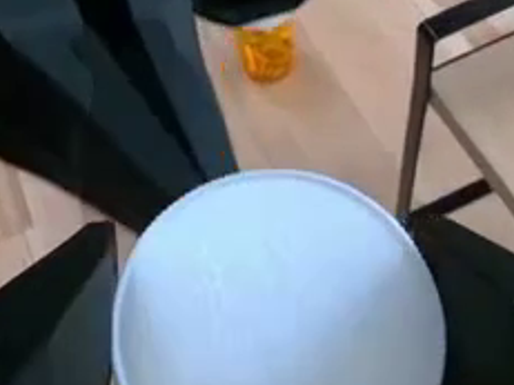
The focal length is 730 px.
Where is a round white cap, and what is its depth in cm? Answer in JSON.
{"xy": [281, 328], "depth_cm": 9.2}
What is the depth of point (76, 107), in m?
0.132
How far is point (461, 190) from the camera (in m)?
0.424
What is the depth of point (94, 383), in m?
0.087
